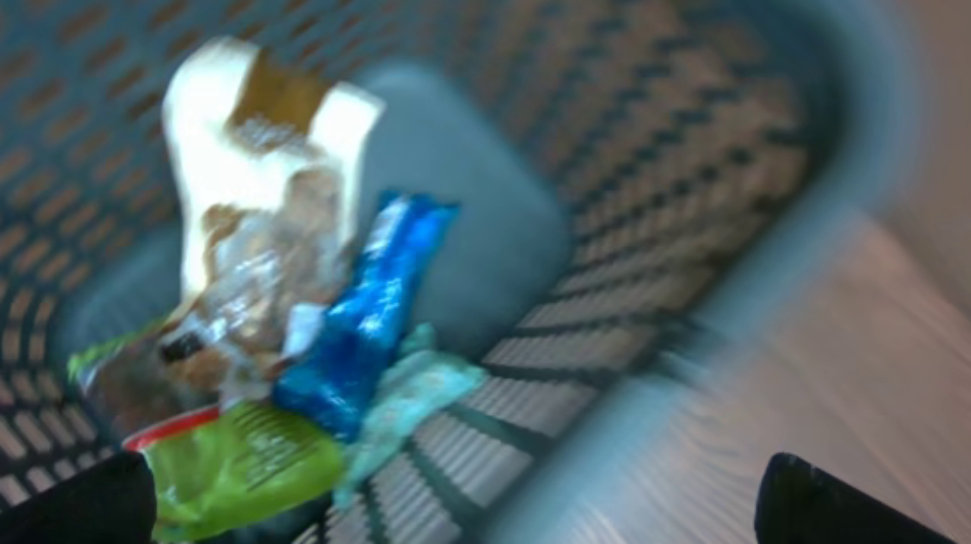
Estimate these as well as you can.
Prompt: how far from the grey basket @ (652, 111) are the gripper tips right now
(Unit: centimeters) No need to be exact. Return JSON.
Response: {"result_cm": 29}

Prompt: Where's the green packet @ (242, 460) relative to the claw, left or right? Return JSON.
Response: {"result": "left"}

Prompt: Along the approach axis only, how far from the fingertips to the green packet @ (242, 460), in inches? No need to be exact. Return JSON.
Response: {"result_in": 7}

